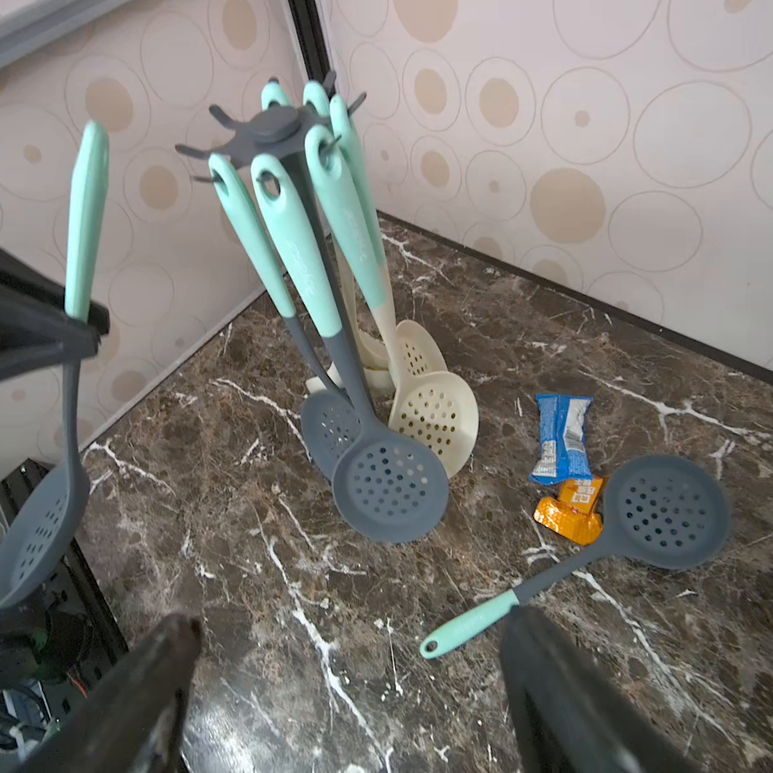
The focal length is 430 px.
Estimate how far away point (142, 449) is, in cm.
65.3
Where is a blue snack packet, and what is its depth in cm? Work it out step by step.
Location: (562, 411)
Edges: (561, 395), (561, 482)
Size in the image = 482 - 395 = 87 px
Actual size ≈ 10.3 cm
Distance = focal length * actual size / size in the image = 430 * 10.3 / 87 = 50.9 cm
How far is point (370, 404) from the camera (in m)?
0.327
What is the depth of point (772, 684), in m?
0.363
